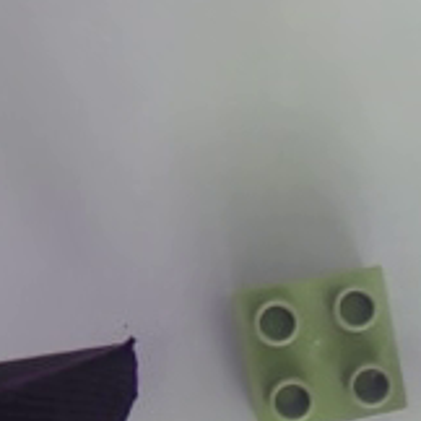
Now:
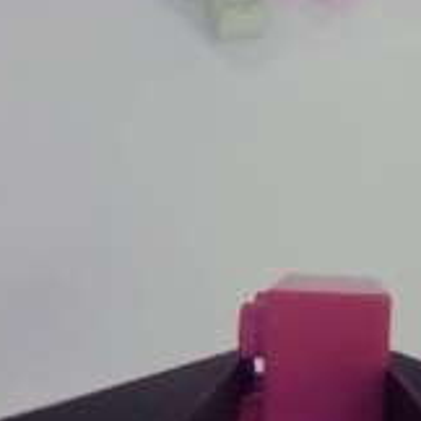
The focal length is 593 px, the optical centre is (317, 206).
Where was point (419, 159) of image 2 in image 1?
out of view
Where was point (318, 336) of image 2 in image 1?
moved
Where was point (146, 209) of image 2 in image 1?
[46, 267]
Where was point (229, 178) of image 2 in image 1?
[227, 168]
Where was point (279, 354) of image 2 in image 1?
on the gripper
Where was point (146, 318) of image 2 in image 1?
out of view
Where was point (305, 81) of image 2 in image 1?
out of view
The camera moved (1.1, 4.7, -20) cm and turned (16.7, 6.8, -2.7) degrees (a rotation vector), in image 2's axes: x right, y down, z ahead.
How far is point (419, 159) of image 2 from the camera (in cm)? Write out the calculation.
Match in image 1: out of view, so can't triangulate
Depth by eye ~ 37.0 cm
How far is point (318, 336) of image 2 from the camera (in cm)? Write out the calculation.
Match in image 1: it moved, so can't triangulate
Depth by eye ~ 9.5 cm
